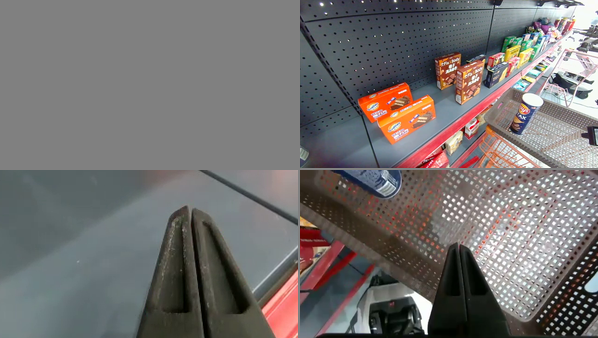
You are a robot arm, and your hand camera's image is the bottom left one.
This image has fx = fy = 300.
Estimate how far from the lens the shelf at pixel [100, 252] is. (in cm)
21.9 cm
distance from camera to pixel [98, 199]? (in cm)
25.7 cm
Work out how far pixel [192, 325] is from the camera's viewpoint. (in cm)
7.4 cm
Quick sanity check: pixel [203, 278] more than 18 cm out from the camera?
no
